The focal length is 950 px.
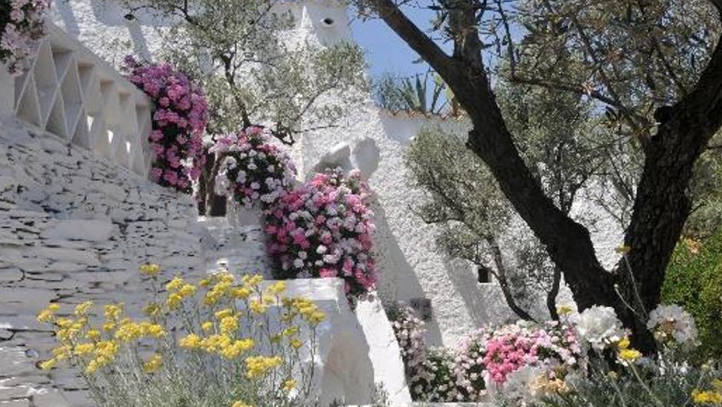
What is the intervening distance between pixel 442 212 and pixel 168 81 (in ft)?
21.7

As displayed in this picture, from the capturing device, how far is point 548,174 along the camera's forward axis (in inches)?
573

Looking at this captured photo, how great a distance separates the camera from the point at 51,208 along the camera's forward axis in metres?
7.22

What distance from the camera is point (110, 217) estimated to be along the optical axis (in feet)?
26.7

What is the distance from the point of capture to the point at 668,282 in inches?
477

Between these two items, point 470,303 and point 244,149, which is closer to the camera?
point 244,149

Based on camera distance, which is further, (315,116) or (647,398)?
(315,116)

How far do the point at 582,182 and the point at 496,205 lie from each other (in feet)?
6.07

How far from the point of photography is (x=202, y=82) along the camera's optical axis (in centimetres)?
1369

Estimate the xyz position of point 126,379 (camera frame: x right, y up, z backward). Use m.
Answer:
(-1.21, -0.91, -4.90)

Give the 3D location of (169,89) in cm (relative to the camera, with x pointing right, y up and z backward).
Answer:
(-221, 132, -1097)

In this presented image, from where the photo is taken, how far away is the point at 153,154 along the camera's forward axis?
10.9m

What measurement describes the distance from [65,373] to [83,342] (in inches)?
9.3

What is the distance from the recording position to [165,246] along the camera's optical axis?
8108 millimetres

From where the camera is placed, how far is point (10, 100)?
7130 millimetres

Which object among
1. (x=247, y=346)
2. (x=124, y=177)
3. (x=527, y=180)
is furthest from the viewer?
(x=124, y=177)

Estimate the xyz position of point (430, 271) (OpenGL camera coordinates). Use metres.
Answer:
(1.32, -1.28, -17.92)

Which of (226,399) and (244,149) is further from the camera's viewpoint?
(244,149)

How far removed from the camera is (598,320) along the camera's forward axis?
426 centimetres

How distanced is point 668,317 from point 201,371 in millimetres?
2191

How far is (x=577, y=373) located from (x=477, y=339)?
9414mm

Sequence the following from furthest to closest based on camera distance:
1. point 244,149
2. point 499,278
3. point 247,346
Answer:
point 499,278 → point 244,149 → point 247,346

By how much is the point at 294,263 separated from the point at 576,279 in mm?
7307
